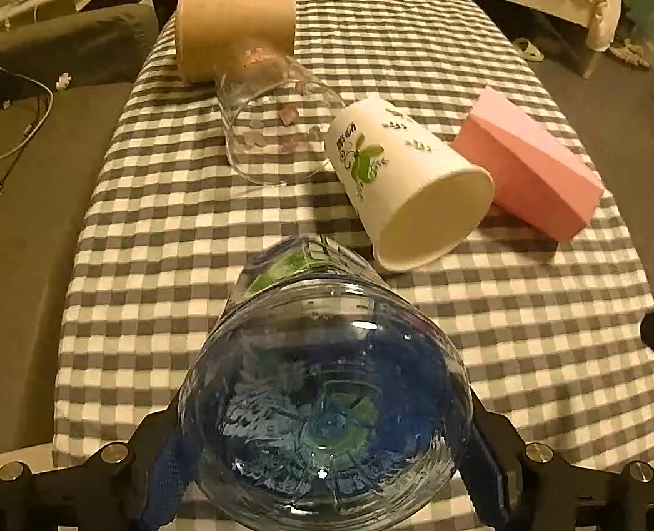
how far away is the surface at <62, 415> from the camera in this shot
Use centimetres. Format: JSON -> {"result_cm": 16.0}
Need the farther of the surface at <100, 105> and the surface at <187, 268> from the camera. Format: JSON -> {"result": "surface at <100, 105>"}
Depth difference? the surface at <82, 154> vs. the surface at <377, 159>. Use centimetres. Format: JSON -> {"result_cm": 35.7}
